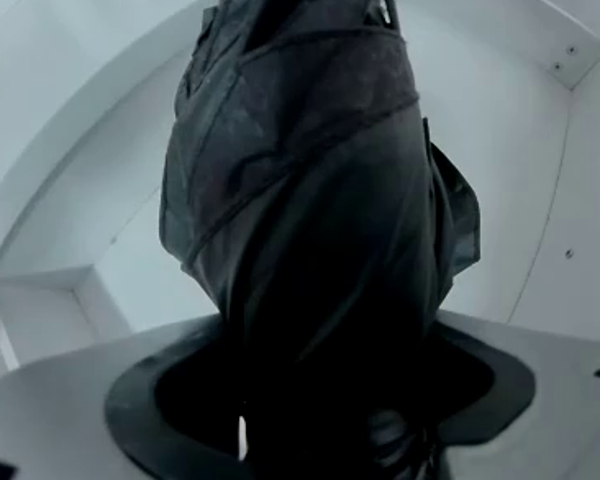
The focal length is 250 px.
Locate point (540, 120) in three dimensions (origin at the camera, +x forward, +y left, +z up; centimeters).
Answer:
(17.7, -26.1, 11.8)

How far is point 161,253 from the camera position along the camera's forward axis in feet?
0.610

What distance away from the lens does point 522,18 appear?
0.153 metres

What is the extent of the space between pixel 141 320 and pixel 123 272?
0.041 metres

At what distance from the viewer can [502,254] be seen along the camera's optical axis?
163 mm

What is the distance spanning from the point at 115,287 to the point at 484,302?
0.287 meters

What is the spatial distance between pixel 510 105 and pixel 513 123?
25mm

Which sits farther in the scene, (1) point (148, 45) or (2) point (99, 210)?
(2) point (99, 210)

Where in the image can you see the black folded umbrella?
[309,182]

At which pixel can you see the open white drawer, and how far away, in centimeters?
(540,126), 17.6 centimeters

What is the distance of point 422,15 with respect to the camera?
0.216 meters

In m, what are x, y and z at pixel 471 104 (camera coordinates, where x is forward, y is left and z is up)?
(0.188, -0.171, 0.130)

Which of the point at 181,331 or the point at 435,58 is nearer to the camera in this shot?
the point at 181,331

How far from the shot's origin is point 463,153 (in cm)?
18.0

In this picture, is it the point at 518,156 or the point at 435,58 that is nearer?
the point at 518,156

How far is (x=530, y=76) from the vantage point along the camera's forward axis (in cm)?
18.6

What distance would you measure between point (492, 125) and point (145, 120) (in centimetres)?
28.8

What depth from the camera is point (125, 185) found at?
0.517 ft

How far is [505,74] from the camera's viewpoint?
0.189 metres
